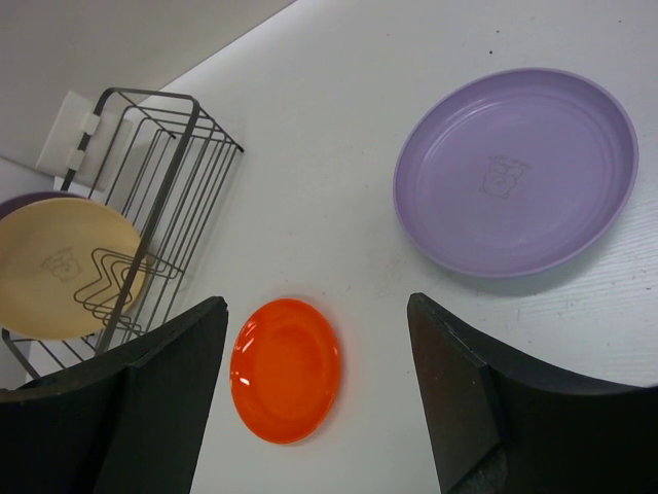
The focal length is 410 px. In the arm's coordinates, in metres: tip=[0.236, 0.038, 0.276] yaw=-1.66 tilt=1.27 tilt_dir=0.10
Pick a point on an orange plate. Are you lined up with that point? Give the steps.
Orange plate: at (284, 359)
Going straight down, the gripper lands at: (476, 354)
Offset right in the image ≈ -0.205 m
Offset up in the image ≈ 0.007 m
Image right, in the arm's axes = (cos(yaw), sin(yaw)) = (cos(-1.66), sin(-1.66)) = (-0.089, -0.996)
Image up, in the arm's axes = (-sin(yaw), cos(yaw)) = (0.996, -0.089)
Move = offset right × image right + offset up × image up = -0.205 × (-0.089, -0.996) + 0.007 × (0.996, -0.089) = (0.025, 0.204) m
Goal = tip + move = (0.236, 0.038) + (0.025, 0.204) = (0.261, 0.242) m
Length of the move = √(0.025² + 0.204²) = 0.206 m
Lined up (within 0.02 m)? 0.206 ≥ 0.02, so no
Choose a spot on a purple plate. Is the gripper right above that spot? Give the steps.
Purple plate: at (515, 172)
Going straight down, the gripper lands at: (476, 354)
Offset right in the image ≈ 0.058 m
Offset up in the image ≈ 0.155 m
Image right, in the arm's axes = (cos(yaw), sin(yaw)) = (cos(-1.66), sin(-1.66)) = (-0.089, -0.996)
Image up, in the arm's axes = (-sin(yaw), cos(yaw)) = (0.996, -0.089)
Move = offset right × image right + offset up × image up = 0.058 × (-0.089, -0.996) + 0.155 × (0.996, -0.089) = (0.149, -0.072) m
Goal = tip + move = (0.236, 0.038) + (0.149, -0.072) = (0.385, -0.034) m
Length of the move = √(0.149² + (-0.072)²) = 0.165 m
Lined up (within 0.02 m)? 0.165 ≥ 0.02, so no
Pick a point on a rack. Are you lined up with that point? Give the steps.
Rack: at (170, 170)
Going straight down, the gripper lands at: (476, 354)
Offset right in the image ≈ -0.293 m
Offset up in the image ≈ 0.218 m
Image right, in the arm's axes = (cos(yaw), sin(yaw)) = (cos(-1.66), sin(-1.66)) = (-0.089, -0.996)
Image up, in the arm's axes = (-sin(yaw), cos(yaw)) = (0.996, -0.089)
Move = offset right × image right + offset up × image up = -0.293 × (-0.089, -0.996) + 0.218 × (0.996, -0.089) = (0.243, 0.272) m
Goal = tip + move = (0.236, 0.038) + (0.243, 0.272) = (0.479, 0.310) m
Length of the move = √(0.243² + 0.272²) = 0.365 m
Lined up (within 0.02 m)? 0.365 ≥ 0.02, so no
